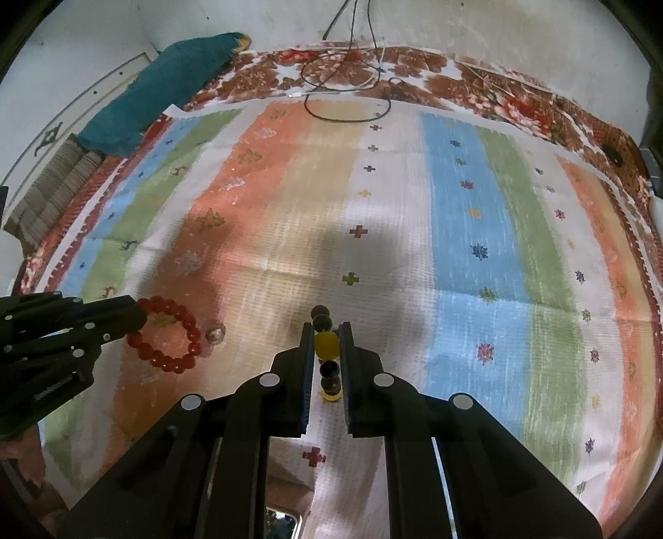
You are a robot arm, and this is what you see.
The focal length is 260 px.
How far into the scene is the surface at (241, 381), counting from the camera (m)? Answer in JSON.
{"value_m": 0.204}
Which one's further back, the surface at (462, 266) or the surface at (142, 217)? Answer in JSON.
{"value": "surface at (142, 217)"}
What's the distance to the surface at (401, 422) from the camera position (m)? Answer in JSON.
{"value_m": 0.059}
